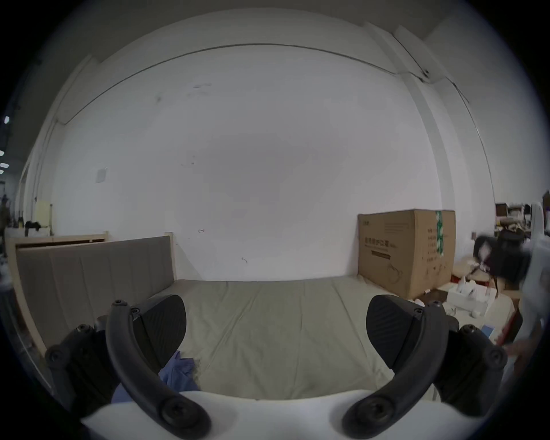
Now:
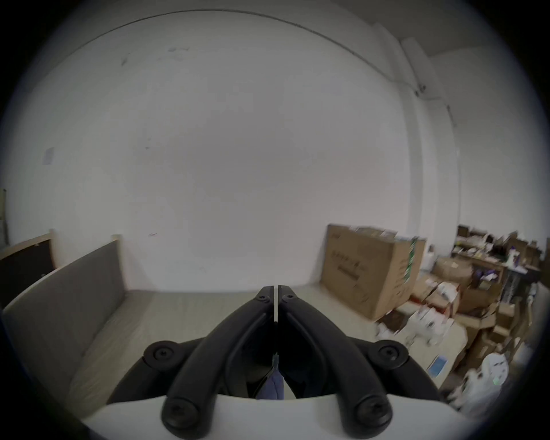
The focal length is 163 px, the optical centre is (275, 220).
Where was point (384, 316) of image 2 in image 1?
[423, 294]
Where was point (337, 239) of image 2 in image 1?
[367, 225]
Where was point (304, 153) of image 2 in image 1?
[325, 152]
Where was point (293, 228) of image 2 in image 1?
[325, 219]
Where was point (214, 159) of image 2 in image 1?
[249, 166]
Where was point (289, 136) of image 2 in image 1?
[309, 140]
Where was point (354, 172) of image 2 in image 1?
[376, 163]
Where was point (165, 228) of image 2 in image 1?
[212, 224]
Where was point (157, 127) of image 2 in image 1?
[200, 147]
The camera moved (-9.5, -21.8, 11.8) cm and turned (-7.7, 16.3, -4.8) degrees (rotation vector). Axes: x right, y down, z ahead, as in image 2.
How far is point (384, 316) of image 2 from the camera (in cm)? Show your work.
In image 1: (423, 294)
Lens distortion: too large to triangulate
Estimated depth ≈ 76.7 cm
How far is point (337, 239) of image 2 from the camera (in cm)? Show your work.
In image 1: (367, 225)
Lens distortion: too large to triangulate
Estimated depth ≈ 114.1 cm
